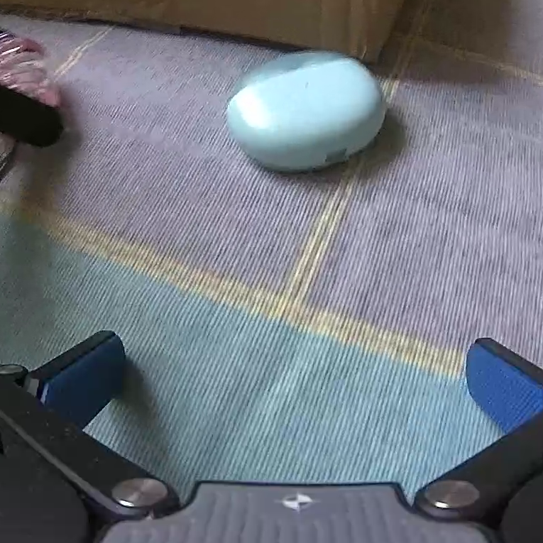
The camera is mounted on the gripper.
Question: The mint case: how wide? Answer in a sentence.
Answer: The real width of the mint case is roughly 59 mm.

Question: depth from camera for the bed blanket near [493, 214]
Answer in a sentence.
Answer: The camera depth at the bed blanket is 184 mm.

